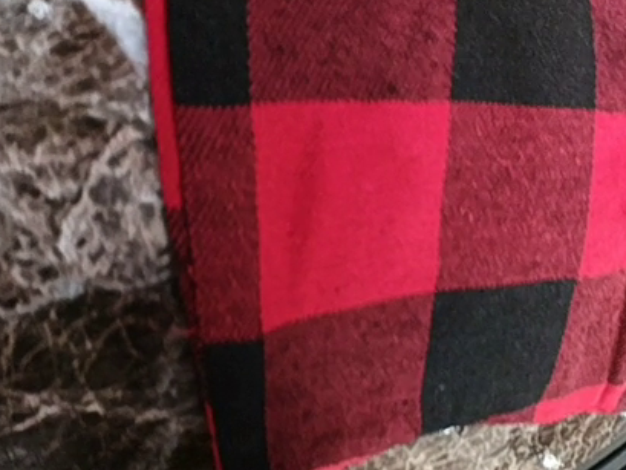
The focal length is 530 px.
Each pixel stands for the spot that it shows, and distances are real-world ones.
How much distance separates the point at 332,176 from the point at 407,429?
0.06 meters

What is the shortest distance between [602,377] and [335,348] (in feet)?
0.30

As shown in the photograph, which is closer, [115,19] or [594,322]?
[115,19]

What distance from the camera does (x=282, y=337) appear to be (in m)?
0.09

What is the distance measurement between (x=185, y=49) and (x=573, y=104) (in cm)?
8.0

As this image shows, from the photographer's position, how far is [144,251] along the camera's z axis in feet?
0.26

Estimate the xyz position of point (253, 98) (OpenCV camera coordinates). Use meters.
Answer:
(-0.009, -0.020, 0.075)

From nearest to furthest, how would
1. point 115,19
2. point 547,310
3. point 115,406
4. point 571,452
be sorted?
point 115,19, point 115,406, point 547,310, point 571,452

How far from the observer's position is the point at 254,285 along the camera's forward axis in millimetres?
86

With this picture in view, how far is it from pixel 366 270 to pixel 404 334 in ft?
0.06

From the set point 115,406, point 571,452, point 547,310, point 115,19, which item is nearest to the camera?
point 115,19

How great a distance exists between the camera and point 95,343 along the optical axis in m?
0.08

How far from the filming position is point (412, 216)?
0.310ft

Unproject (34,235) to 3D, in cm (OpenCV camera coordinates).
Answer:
(-4.0, 0.0, 6.9)

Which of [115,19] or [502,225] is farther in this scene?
[502,225]

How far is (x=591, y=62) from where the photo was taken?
3.92 inches

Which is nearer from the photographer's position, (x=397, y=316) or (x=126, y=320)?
(x=126, y=320)

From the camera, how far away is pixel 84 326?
0.255 feet

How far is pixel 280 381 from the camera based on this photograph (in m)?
0.10

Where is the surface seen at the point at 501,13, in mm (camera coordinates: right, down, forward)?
(35, -41, 87)

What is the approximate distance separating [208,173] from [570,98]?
0.249 feet

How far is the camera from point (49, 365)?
7.7 centimetres

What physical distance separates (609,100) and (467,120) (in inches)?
1.70
